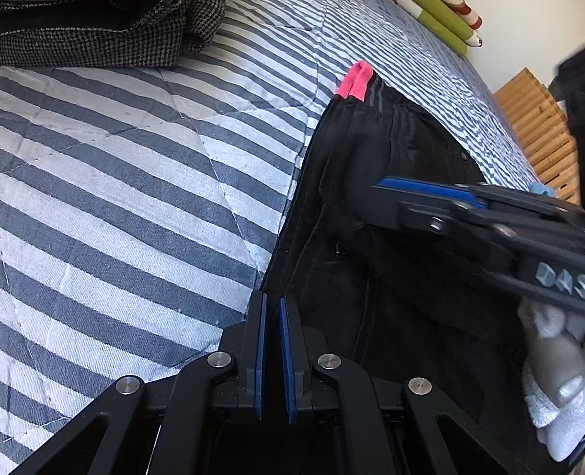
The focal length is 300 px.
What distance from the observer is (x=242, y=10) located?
0.721ft

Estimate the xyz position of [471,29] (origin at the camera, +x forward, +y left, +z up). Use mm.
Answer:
(889, -822, 901)

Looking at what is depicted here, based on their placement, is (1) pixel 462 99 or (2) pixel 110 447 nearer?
(2) pixel 110 447

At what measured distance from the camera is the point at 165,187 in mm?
122

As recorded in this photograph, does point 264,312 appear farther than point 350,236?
No

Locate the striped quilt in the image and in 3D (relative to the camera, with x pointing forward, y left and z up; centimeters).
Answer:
(78, 209), at (9.8, 8.7, 1.0)

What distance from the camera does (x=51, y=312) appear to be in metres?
0.079

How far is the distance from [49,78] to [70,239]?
101mm

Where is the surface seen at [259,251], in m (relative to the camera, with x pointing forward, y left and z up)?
(0.135, 0.015, -0.006)

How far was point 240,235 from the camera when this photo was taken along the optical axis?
0.133 m

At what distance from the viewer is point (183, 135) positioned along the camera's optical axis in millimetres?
137

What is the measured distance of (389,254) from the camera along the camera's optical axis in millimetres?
165

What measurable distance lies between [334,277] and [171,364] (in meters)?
0.093

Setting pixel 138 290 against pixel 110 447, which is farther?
pixel 138 290

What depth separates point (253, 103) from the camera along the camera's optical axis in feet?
0.560

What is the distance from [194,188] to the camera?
130 millimetres

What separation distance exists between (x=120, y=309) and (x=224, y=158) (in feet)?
0.291

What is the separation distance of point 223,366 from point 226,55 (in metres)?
0.196
